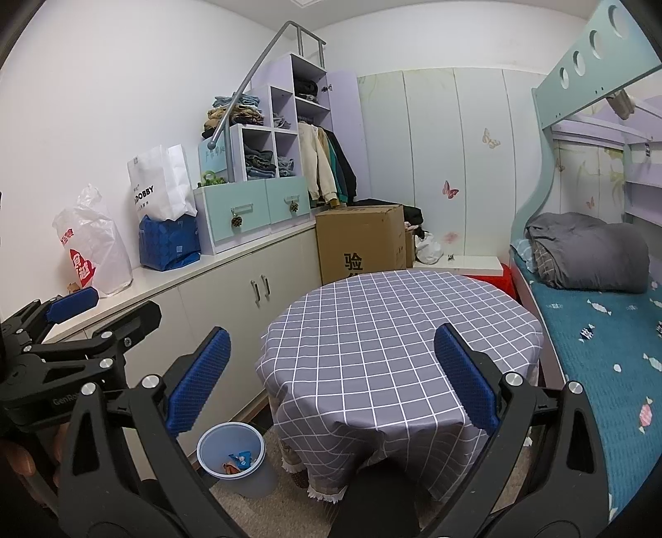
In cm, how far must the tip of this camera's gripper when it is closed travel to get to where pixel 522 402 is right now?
9.6

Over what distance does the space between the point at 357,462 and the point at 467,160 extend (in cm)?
187.0

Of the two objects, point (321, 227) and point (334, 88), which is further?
point (334, 88)

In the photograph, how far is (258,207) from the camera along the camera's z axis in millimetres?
1224

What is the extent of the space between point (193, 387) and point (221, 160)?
132.1cm

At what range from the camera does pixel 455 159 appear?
1615 millimetres

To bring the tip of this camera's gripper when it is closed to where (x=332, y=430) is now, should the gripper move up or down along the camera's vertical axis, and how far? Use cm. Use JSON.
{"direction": "down", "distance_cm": 20.7}

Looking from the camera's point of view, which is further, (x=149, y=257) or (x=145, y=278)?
(x=149, y=257)

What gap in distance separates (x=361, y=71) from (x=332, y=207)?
1215 mm

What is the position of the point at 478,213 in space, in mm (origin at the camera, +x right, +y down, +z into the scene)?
(1081, -312, 1651)

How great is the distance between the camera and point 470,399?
0.070 metres

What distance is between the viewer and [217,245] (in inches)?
40.56

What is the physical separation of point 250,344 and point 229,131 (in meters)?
1.016

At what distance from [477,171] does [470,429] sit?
178.6cm

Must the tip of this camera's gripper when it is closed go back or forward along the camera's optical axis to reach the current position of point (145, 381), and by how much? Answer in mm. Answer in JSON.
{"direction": "back", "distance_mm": 69}

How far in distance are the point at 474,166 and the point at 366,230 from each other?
1013 mm

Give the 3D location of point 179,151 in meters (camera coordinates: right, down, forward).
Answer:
(-0.648, -0.440, 0.876)

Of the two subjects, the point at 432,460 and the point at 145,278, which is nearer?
the point at 432,460

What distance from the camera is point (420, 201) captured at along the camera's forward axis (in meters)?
1.833

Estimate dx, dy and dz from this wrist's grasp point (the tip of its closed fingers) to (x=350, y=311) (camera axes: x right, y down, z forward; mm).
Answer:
(40, 92, 456)

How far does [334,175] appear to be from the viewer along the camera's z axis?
1598mm

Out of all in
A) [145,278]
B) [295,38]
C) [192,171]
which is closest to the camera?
[145,278]

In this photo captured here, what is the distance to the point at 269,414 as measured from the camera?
1.052 meters

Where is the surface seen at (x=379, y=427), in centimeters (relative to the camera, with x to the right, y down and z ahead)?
(6.0, 22.0, 26.8)

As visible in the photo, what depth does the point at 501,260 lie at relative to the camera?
1.648m

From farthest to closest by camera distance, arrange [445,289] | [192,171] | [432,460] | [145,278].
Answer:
[192,171] → [145,278] → [445,289] → [432,460]

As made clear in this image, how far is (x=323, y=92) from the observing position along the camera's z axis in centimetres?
180.1
